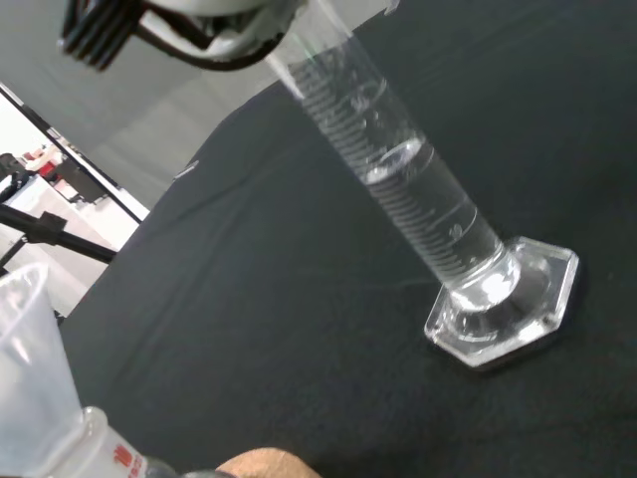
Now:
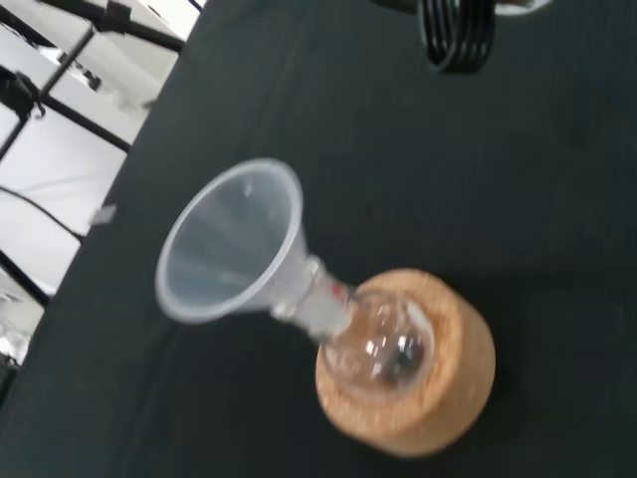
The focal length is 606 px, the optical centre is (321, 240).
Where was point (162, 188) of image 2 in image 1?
hidden
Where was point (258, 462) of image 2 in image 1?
out of view
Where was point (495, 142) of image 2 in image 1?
[385, 306]
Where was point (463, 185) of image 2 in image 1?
[350, 355]
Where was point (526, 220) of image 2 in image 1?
[414, 386]
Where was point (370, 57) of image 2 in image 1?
[276, 243]
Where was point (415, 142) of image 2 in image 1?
[307, 316]
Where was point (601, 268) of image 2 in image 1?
[500, 436]
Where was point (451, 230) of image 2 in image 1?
[333, 407]
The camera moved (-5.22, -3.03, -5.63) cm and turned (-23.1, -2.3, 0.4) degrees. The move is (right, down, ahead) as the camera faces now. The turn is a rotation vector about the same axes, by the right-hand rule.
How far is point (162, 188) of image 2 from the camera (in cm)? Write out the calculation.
Match in image 1: hidden, so can't triangulate
Depth ≈ 58.0 cm
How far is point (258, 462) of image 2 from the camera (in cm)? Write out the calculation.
Match in image 1: out of view, so can't triangulate
Depth ≈ 32.4 cm
